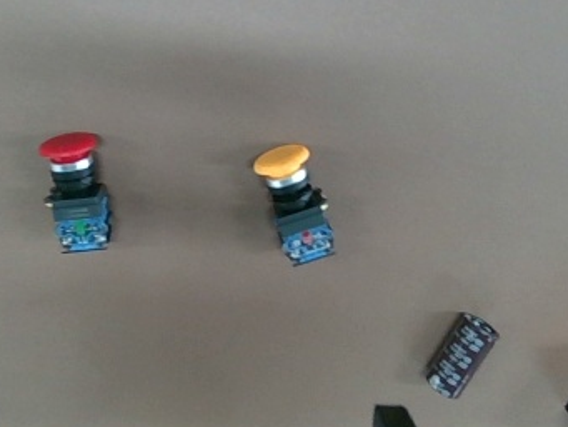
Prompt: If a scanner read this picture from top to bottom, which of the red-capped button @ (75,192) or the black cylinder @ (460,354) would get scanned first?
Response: the red-capped button

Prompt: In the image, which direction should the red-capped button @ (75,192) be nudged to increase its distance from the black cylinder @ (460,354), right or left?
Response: left

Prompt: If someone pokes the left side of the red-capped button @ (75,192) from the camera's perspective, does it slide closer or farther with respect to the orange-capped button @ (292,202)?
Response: closer

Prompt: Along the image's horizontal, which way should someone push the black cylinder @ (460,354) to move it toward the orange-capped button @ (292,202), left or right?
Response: left

